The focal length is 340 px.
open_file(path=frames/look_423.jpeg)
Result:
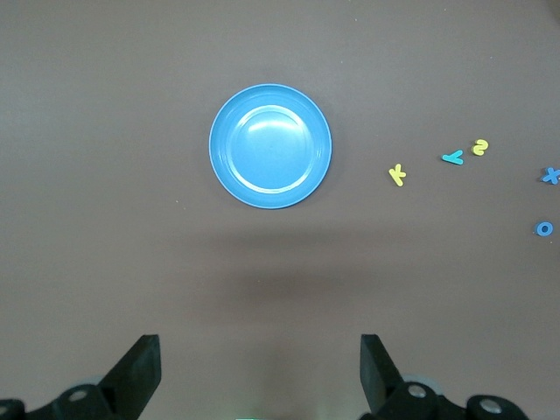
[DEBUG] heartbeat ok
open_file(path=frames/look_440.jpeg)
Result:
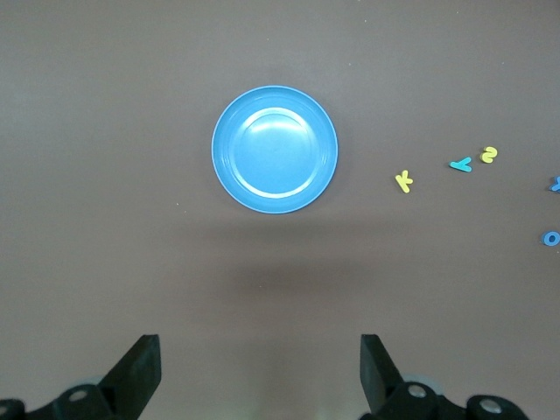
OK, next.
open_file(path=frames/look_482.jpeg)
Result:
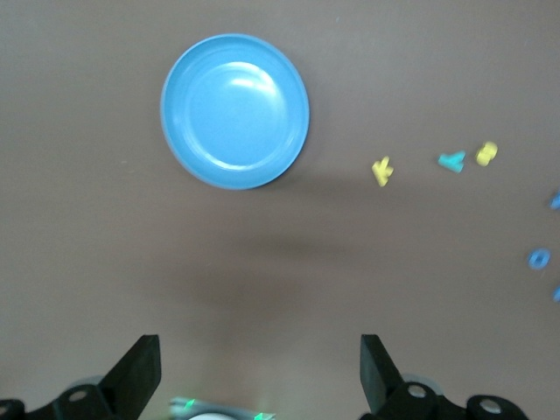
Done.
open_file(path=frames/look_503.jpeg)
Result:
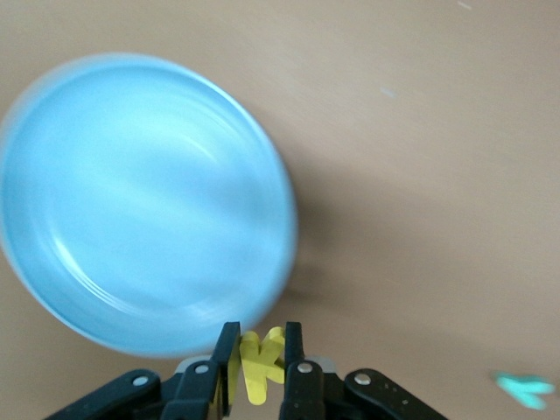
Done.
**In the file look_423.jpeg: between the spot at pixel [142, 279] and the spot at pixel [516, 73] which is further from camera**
spot at pixel [142, 279]

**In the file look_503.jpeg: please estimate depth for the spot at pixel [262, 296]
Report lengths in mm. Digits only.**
229

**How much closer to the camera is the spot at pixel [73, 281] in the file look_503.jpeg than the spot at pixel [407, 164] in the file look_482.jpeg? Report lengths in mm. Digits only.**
223

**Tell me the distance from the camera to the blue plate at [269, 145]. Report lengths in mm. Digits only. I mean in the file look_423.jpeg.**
561

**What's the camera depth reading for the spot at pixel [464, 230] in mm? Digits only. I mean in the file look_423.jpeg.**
574

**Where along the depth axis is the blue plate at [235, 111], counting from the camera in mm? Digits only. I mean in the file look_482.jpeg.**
463

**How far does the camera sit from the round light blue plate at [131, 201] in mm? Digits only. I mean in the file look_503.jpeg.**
235

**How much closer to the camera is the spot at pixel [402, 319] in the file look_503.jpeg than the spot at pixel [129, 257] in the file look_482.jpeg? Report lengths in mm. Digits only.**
302

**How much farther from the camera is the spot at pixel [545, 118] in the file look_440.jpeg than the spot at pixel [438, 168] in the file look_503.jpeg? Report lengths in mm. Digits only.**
301

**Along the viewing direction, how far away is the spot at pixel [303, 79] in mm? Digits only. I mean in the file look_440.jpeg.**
530

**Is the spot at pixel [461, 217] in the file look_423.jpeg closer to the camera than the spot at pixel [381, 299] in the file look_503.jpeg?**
no

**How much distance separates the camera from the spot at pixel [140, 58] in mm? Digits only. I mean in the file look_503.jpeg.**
219

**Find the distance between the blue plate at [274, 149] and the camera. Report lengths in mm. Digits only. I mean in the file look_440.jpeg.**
546

